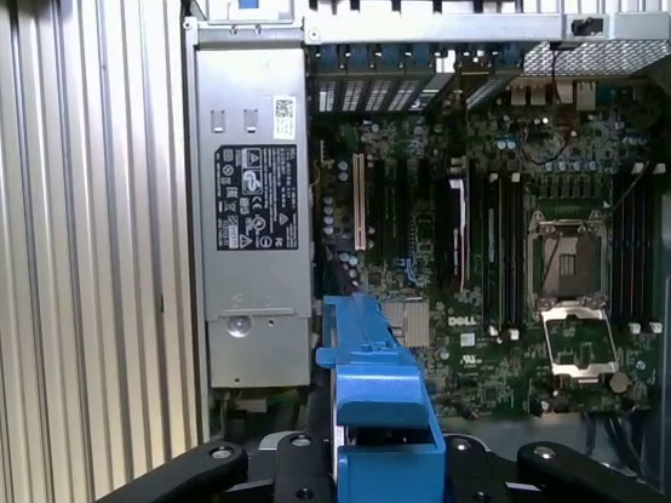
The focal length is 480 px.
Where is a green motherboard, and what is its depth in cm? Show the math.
Location: (499, 227)
Opposite edges: (321, 265), (656, 246)
Size in the image = sqrt((656 - 321)^2 + (265 - 246)^2) = 336 px
Actual size: about 31.8 cm
Distance from the camera = focal length * actual size / size in the image = 480 * 31.8 / 336 = 45.4 cm
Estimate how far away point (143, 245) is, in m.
0.47
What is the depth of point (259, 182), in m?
0.29
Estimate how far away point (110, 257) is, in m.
0.47
